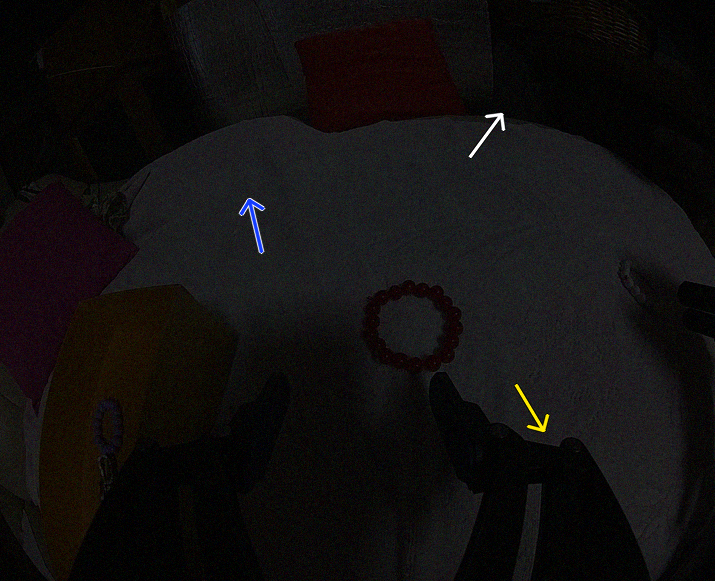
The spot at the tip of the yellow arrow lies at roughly 0.112 m from the camera.
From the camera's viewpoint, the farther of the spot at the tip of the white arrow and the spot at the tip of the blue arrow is the spot at the tip of the white arrow.
